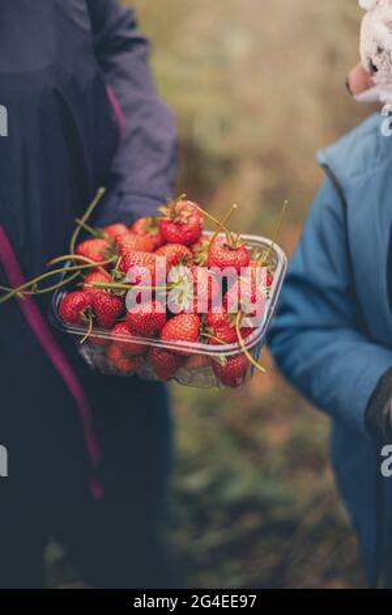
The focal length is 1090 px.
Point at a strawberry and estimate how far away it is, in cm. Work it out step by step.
Pixel: (192, 289)
Endpoints: (173, 288), (220, 293)
Span in pixels = √((220 - 173)² + (293 - 288)²) = 47 px
Physical span ≈ 3.8 cm
Distance = focal length · physical span / span in pixels = 1090 · 3.8 / 47 = 88.1 cm
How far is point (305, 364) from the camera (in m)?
1.053
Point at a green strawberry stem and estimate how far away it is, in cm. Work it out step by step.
Pixel: (126, 287)
Endpoints: (85, 285), (174, 287)
Span in pixels = √((174 - 85)² + (287 - 285)²) = 89 px
Physical span ≈ 7.1 cm
Distance = focal length · physical span / span in pixels = 1090 · 7.1 / 89 = 87.0 cm
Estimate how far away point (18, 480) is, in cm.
100.9
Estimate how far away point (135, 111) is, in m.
1.078
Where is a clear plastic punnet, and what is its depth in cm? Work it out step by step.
Pixel: (192, 352)
Endpoints: (88, 363), (273, 313)
Span in pixels = √((273 - 88)² + (363 - 313)²) = 192 px
Physical span ≈ 15.7 cm
Distance = focal length · physical span / span in pixels = 1090 · 15.7 / 192 = 89.1 cm
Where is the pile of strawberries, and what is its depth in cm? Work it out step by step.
Pixel: (153, 312)
Endpoints: (75, 259), (252, 330)
Span in pixels = √((252 - 75)² + (330 - 259)²) = 191 px
Physical span ≈ 15.5 cm
Distance = focal length · physical span / span in pixels = 1090 · 15.5 / 191 = 88.5 cm
